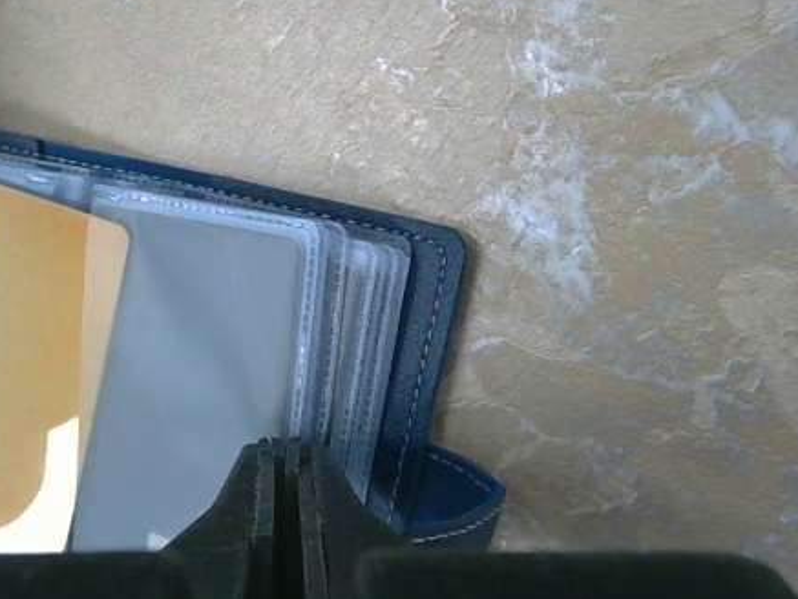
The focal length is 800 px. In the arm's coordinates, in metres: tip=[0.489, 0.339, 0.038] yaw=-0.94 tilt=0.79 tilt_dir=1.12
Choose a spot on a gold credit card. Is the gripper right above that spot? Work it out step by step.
Gold credit card: at (10, 263)
Going straight down, the gripper lands at: (303, 415)
Offset right in the image ≈ -0.070 m
Offset up in the image ≈ 0.026 m
Image right, in the arm's axes = (cos(yaw), sin(yaw)) = (cos(-0.94), sin(-0.94)) = (0.590, -0.808)
Image up, in the arm's axes = (-sin(yaw), cos(yaw)) = (0.808, 0.590)
Move = offset right × image right + offset up × image up = -0.070 × (0.590, -0.808) + 0.026 × (0.808, 0.590) = (-0.020, 0.072) m
New position = tip + move = (0.489, 0.339) + (-0.020, 0.072) = (0.469, 0.411) m
Distance to move = √((-0.020)² + 0.072²) = 0.075 m
Lined up (within 0.02 m)? 0.075 ≥ 0.02, so no
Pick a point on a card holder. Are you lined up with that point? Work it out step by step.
Card holder: at (433, 495)
Going straight down, the gripper lands at: (303, 415)
Offset right in the image ≈ 0.023 m
Offset up in the image ≈ -0.016 m
Image right, in the arm's axes = (cos(yaw), sin(yaw)) = (cos(-0.94), sin(-0.94)) = (0.590, -0.808)
Image up, in the arm's axes = (-sin(yaw), cos(yaw)) = (0.808, 0.590)
Move = offset right × image right + offset up × image up = 0.023 × (0.590, -0.808) + (-0.016) × (0.808, 0.590) = (0.001, -0.028) m
New position = tip + move = (0.489, 0.339) + (0.001, -0.028) = (0.490, 0.311) m
Distance to move = √(0.001² + (-0.028)²) = 0.028 m
Lined up (within 0.02 m)? 0.028 ≥ 0.02, so no
